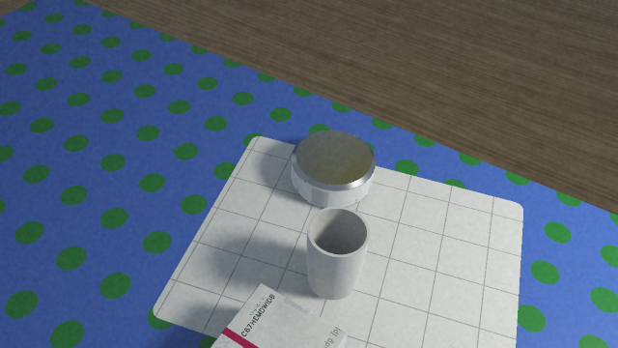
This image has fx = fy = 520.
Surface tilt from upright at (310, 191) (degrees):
0
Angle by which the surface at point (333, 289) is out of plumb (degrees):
4
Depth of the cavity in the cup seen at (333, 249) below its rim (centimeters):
7.0
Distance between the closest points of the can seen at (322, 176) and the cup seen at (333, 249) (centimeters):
5.3
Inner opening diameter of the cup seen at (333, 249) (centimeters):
4.5
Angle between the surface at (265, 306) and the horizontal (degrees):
0
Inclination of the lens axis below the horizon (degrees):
47
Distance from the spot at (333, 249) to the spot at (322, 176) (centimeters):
7.5
